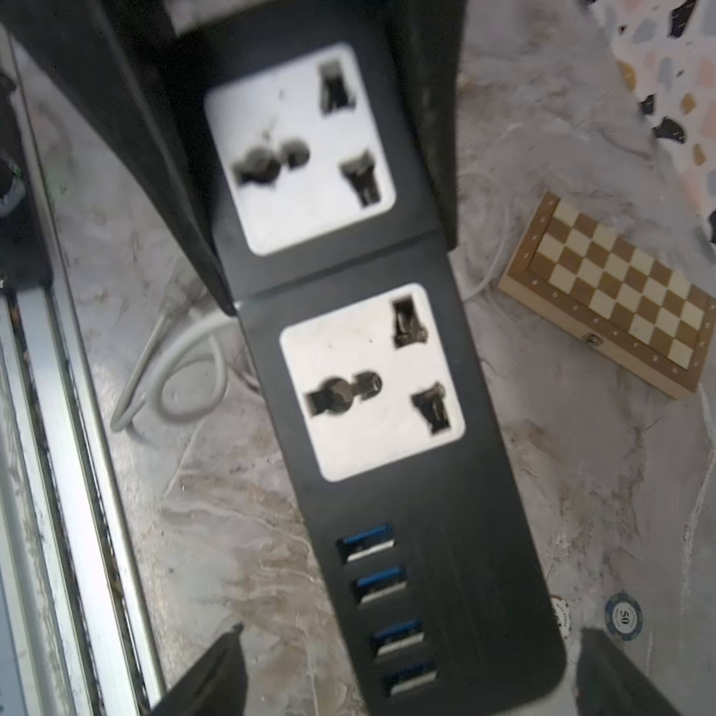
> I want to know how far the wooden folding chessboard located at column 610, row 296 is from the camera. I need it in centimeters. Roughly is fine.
~50 centimeters
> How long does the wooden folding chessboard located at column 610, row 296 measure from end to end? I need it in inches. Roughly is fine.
~9 inches
